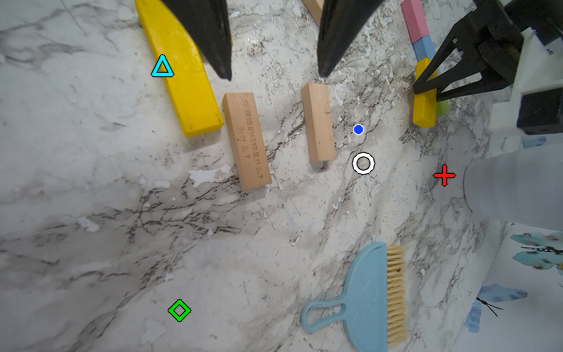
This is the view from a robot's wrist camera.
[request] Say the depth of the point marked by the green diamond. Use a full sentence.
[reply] The camera is separated from the point marked by the green diamond by 14.7 centimeters.
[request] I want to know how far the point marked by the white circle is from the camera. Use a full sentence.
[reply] The range from the camera to the point marked by the white circle is 24.9 centimeters.
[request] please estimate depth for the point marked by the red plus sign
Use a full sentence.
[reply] The z-distance from the camera to the point marked by the red plus sign is 34.1 centimeters.
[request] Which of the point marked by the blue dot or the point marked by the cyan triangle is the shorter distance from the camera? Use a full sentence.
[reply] Depth-wise, of the point marked by the blue dot and the point marked by the cyan triangle, the nearer is the point marked by the cyan triangle.
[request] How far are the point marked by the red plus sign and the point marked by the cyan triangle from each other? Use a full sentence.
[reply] A straight line from the point marked by the red plus sign to the point marked by the cyan triangle would be 42.6 centimeters long.
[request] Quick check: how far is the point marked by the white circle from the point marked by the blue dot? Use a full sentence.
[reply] The distance separating the point marked by the white circle and the point marked by the blue dot is roughly 4.1 centimeters.
